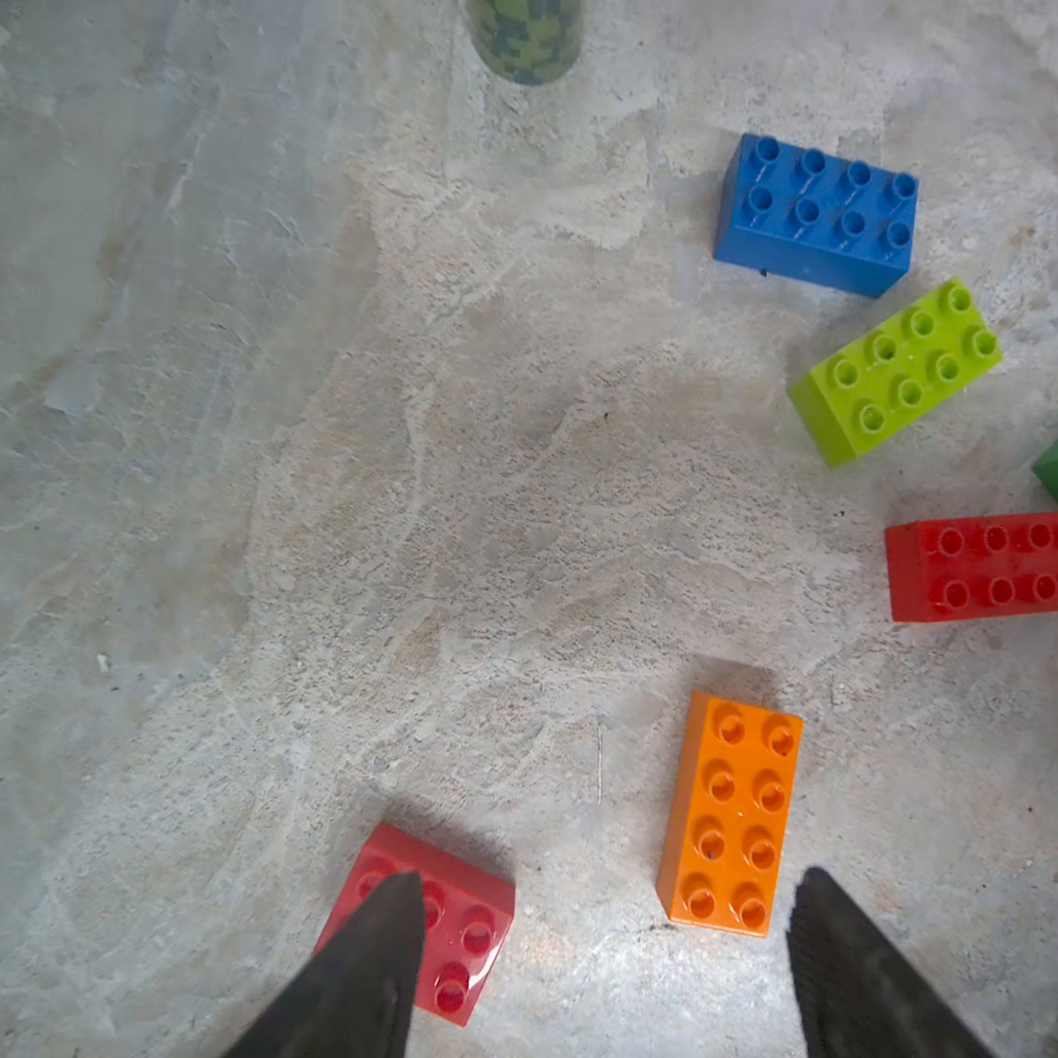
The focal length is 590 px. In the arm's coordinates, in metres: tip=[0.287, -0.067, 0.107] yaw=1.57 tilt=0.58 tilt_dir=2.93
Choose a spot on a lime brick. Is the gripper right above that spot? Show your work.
Lime brick: pixel (927, 350)
Where the gripper would land: (568, 754)
Offset right in the image ≈ 0.116 m
Offset up in the image ≈ 0.122 m
Image right, in the arm's axes = (cos(yaw), sin(yaw)) = (cos(1.57), sin(1.57)) = (0.001, 1.000)
Image up, in the arm's axes = (-sin(yaw), cos(yaw)) = (-1.000, 0.001)
Move = offset right · image right + offset up · image up = 0.116 · (0.001, 1.000) + 0.122 · (-1.000, 0.001) = (-0.122, 0.116) m
New position = tip + move = (0.287, -0.067) + (-0.122, 0.116) = (0.165, 0.049) m
Length of the move = √((-0.122)² + 0.116²) = 0.168 m
Lined up (within 0.02 m)? 0.168 ≥ 0.02, so no
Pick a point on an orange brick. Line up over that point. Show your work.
Orange brick: pixel (716, 883)
Where the gripper would land: (568, 754)
Offset right in the image ≈ 0.042 m
Offset up in the image ≈ -0.032 m
Image right, in the arm's axes = (cos(yaw), sin(yaw)) = (cos(1.57), sin(1.57)) = (0.001, 1.000)
Image up, in the arm's axes = (-sin(yaw), cos(yaw)) = (-1.000, 0.001)
Move = offset right · image right + offset up · image up = 0.042 · (0.001, 1.000) + (-0.032) · (-1.000, 0.001) = (0.032, 0.042) m
New position = tip + move = (0.287, -0.067) + (0.032, 0.042) = (0.319, -0.025) m
Length of the move = √(0.032² + 0.042²) = 0.053 m
Already lined up (within 0.02 m)? 0.053 ≥ 0.02, so no
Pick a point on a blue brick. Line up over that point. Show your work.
Blue brick: pixel (816, 214)
Where the gripper would land: (568, 754)
Offset right in the image ≈ 0.077 m
Offset up in the image ≈ 0.161 m
Image right, in the arm's axes = (cos(yaw), sin(yaw)) = (cos(1.57), sin(1.57)) = (0.001, 1.000)
Image up, in the arm's axes = (-sin(yaw), cos(yaw)) = (-1.000, 0.001)
Move = offset right · image right + offset up · image up = 0.077 · (0.001, 1.000) + 0.161 · (-1.000, 0.001) = (-0.161, 0.077) m
New position = tip + move = (0.287, -0.067) + (-0.161, 0.077) = (0.126, 0.010) m
Length of the move = √((-0.161)² + 0.077²) = 0.178 m
Already lined up (within 0.02 m)? 0.178 ≥ 0.02, so no
